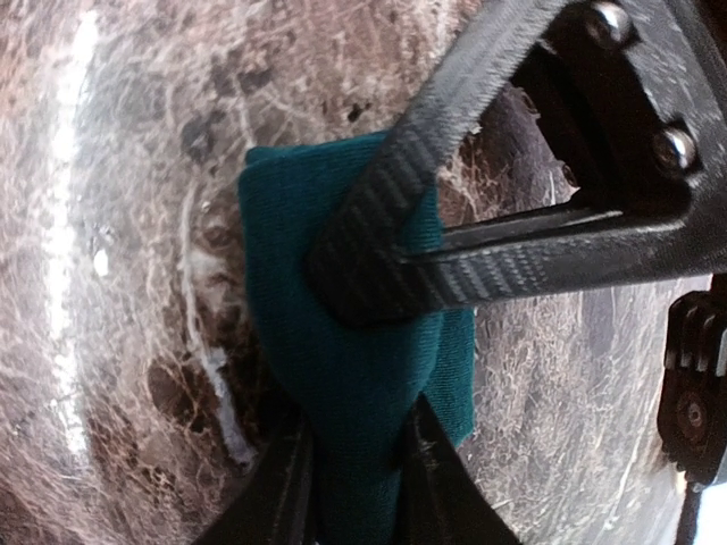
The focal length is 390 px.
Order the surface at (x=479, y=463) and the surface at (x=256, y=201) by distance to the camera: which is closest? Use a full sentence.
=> Between the surface at (x=479, y=463) and the surface at (x=256, y=201), the lens is nearest to the surface at (x=256, y=201).
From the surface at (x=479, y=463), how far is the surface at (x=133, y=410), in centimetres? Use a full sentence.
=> From the surface at (x=479, y=463) to the surface at (x=133, y=410) it is 11.5 centimetres.
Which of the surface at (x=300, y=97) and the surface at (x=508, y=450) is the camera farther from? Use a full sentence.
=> In this photo, of the surface at (x=300, y=97) and the surface at (x=508, y=450), the more distant one is the surface at (x=508, y=450).
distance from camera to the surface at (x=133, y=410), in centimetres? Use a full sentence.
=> The z-distance from the camera to the surface at (x=133, y=410) is 7.4 centimetres.
